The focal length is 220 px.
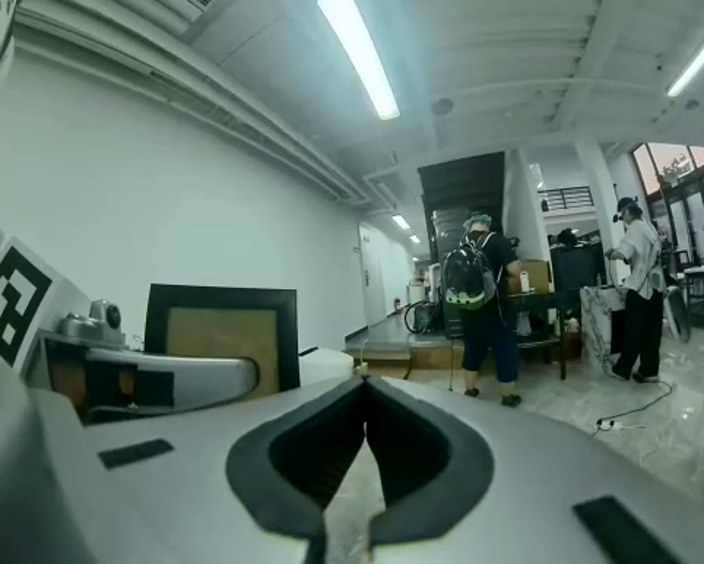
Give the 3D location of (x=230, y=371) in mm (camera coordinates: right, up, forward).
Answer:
(-78, -58, 128)

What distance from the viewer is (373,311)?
163.13 inches

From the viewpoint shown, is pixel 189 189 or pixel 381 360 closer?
pixel 189 189

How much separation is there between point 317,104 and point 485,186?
258.8 cm

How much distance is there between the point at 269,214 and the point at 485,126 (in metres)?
2.646

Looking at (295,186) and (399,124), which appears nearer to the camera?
(399,124)

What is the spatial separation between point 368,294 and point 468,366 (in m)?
2.609

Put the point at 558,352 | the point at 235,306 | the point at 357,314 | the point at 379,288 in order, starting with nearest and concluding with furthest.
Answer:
the point at 235,306
the point at 558,352
the point at 357,314
the point at 379,288

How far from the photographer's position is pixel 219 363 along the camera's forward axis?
0.125 metres

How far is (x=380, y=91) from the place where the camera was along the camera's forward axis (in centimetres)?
127.5

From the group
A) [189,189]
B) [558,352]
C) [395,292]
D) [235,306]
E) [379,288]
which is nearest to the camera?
[235,306]

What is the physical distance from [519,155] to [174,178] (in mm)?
3560

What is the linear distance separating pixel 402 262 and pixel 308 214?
4221mm

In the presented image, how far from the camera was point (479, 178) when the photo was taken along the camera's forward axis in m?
2.762

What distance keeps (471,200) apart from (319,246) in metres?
2.396

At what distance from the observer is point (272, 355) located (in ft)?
0.515

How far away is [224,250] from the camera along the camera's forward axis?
160.2 cm

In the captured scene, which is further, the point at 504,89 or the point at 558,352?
the point at 558,352

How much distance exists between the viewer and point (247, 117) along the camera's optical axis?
4.567 feet

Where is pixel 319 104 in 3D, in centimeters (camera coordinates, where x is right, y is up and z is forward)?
(-33.0, 165.9, 171.0)

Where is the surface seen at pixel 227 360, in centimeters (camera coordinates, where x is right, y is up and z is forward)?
(-8.1, -5.1, 13.0)

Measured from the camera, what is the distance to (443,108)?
1413mm

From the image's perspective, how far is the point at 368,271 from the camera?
413.3 centimetres
